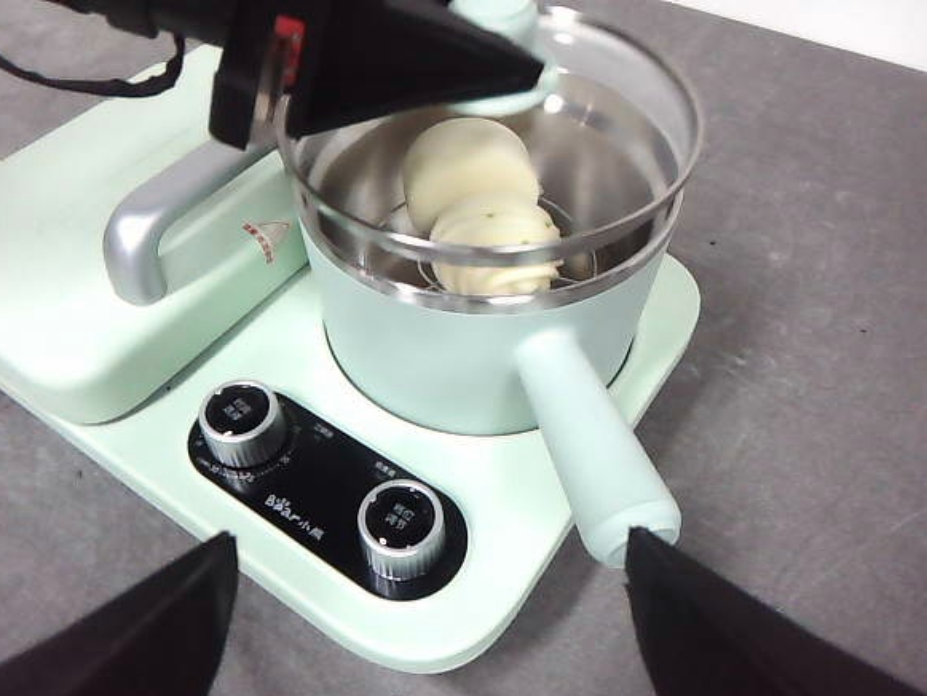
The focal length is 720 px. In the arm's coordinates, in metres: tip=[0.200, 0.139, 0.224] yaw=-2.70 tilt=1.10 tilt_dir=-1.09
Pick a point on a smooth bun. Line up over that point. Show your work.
Smooth bun: at (463, 165)
Spot straight below the gripper: below the picture
Offset right in the picture ≈ 0.009 m
Offset up in the picture ≈ 0.223 m
Picture right, in the arm's axes = (cos(yaw), sin(yaw)) = (cos(-2.70), sin(-2.70)) = (-0.904, -0.427)
Picture up, in the arm's axes = (-sin(yaw), cos(yaw)) = (0.427, -0.904)
Move = offset right × picture right + offset up × picture up = 0.009 × (-0.904, -0.427) + 0.223 × (0.427, -0.904) = (0.087, -0.205) m
Goal = tip + move = (0.200, 0.139) + (0.087, -0.205) = (0.287, -0.066) m
Distance to move = √(0.087² + (-0.205)²) = 0.223 m
Lined up before moving (within 0.02 m)? 0.223 ≥ 0.02, so no
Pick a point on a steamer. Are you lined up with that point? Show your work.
Steamer: at (433, 375)
Spot straight below the gripper: below the picture
Offset right in the picture ≈ -0.006 m
Offset up in the picture ≈ 0.131 m
Picture right, in the arm's axes = (cos(yaw), sin(yaw)) = (cos(-2.70), sin(-2.70)) = (-0.904, -0.427)
Picture up, in the arm's axes = (-sin(yaw), cos(yaw)) = (0.427, -0.904)
Move = offset right × picture right + offset up × picture up = -0.006 × (-0.904, -0.427) + 0.131 × (0.427, -0.904) = (0.061, -0.116) m
Goal = tip + move = (0.200, 0.139) + (0.061, -0.116) = (0.261, 0.023) m
Distance to move = √(0.061² + (-0.116)²) = 0.131 m
Lined up (within 0.02 m)? 0.131 ≥ 0.02, so no
